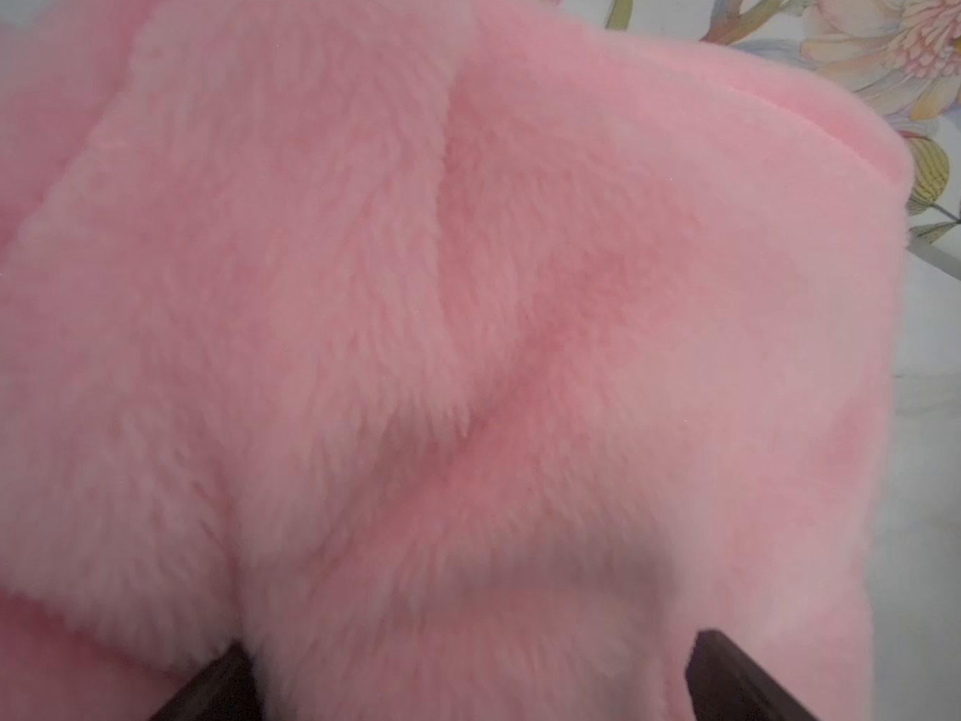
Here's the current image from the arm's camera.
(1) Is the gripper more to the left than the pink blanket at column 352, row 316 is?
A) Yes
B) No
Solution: B
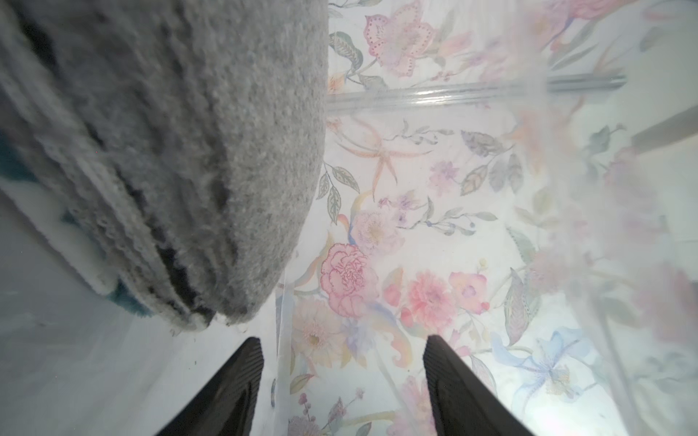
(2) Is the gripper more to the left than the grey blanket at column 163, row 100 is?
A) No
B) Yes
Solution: A
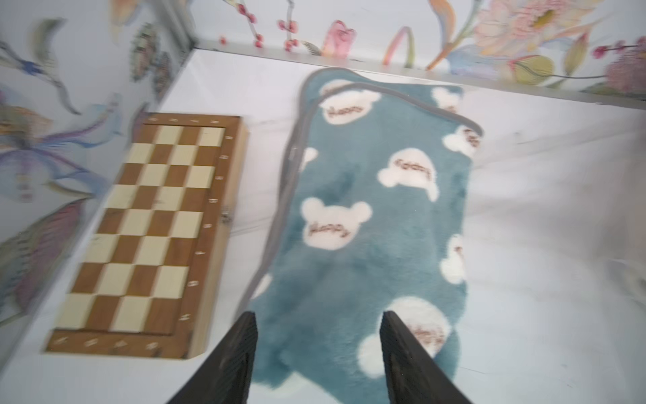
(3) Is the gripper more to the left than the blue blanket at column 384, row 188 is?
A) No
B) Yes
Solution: B
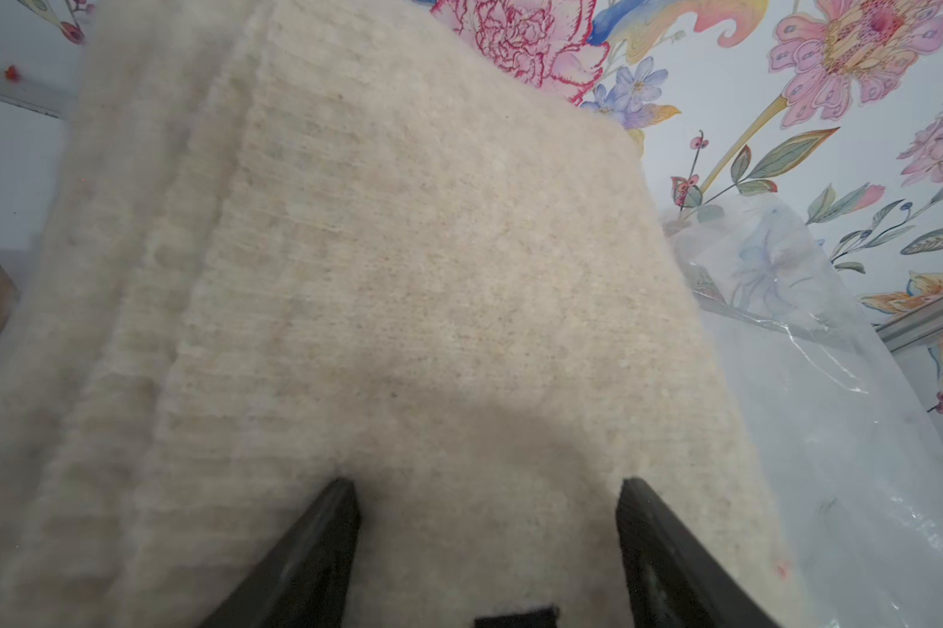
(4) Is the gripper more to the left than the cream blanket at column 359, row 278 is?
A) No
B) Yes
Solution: A
